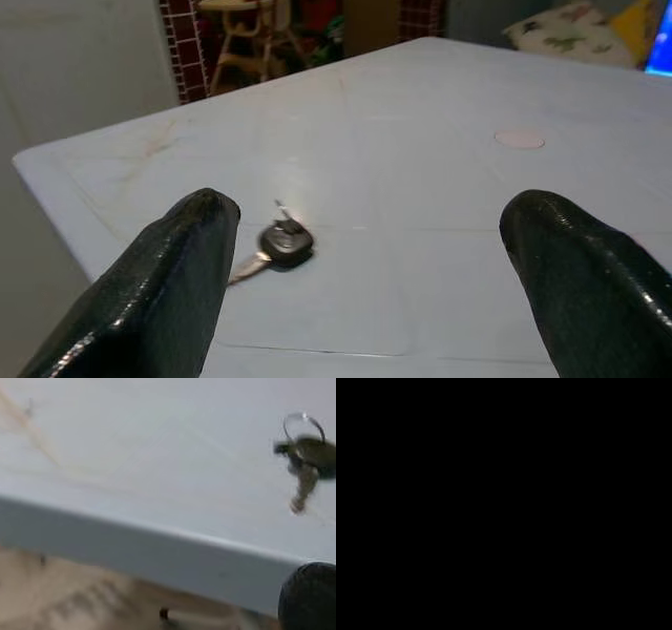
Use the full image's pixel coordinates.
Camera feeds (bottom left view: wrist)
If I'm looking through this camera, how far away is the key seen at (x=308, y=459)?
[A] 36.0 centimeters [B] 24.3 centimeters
A
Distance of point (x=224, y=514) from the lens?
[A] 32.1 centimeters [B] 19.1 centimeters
A
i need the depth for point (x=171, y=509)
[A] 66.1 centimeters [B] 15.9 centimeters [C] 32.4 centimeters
C
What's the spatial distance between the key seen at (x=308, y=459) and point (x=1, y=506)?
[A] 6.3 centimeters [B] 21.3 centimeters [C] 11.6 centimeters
B
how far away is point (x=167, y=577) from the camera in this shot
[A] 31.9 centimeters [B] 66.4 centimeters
A
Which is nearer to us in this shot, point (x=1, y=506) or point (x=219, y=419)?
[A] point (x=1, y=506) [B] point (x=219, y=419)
A
